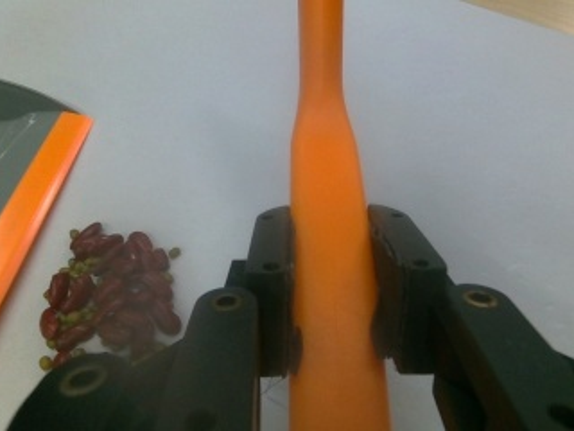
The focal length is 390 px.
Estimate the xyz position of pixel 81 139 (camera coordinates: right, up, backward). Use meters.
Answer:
(-0.116, 0.043, -0.222)

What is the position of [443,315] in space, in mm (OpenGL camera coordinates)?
(29, -18, -70)

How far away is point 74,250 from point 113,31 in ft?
0.60

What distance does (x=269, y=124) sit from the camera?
0.735ft

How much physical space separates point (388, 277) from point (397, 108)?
0.17 m

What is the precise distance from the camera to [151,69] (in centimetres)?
25.6

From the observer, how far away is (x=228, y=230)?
0.610 ft

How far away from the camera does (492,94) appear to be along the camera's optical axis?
9.17 inches

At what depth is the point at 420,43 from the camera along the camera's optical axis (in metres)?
0.26

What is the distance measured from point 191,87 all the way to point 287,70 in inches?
2.46

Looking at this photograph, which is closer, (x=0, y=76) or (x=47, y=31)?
(x=0, y=76)

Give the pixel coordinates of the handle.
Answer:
[327, 180]

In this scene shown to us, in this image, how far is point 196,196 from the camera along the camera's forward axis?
0.20 metres

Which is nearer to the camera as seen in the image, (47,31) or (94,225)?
(94,225)

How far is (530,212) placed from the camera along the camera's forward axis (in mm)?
186

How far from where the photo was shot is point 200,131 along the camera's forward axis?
8.77 inches

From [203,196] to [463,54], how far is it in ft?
0.64

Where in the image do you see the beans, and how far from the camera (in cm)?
(106,291), 16.6 cm

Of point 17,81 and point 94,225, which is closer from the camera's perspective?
point 94,225
